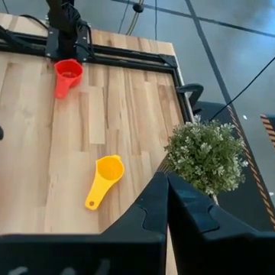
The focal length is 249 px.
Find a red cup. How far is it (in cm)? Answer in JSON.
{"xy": [66, 72], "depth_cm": 73.3}
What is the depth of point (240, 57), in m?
2.837
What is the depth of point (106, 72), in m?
0.810
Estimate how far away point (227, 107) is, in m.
2.253
